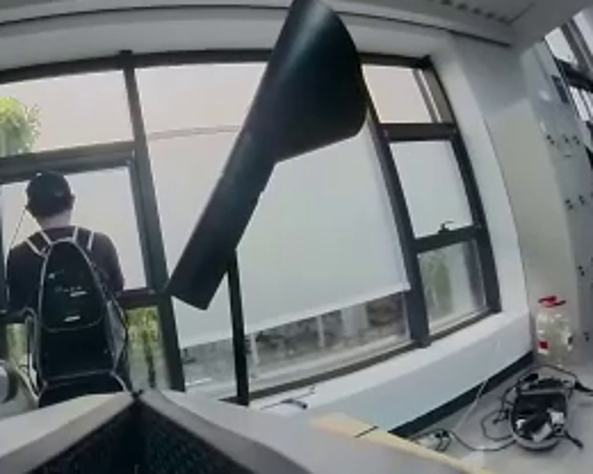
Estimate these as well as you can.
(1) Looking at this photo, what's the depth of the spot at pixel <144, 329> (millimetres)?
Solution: 1703 mm
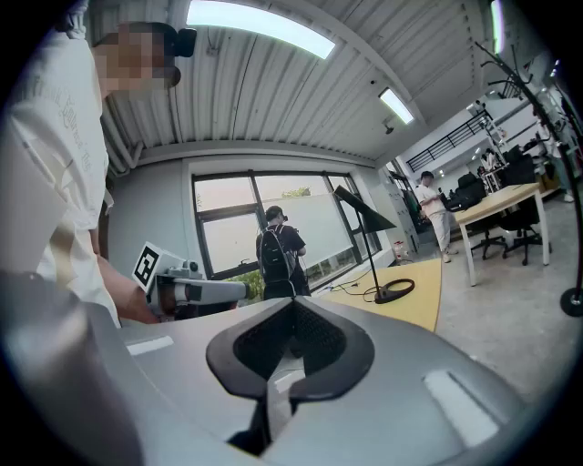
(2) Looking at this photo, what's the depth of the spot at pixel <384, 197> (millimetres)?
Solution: 2786 mm
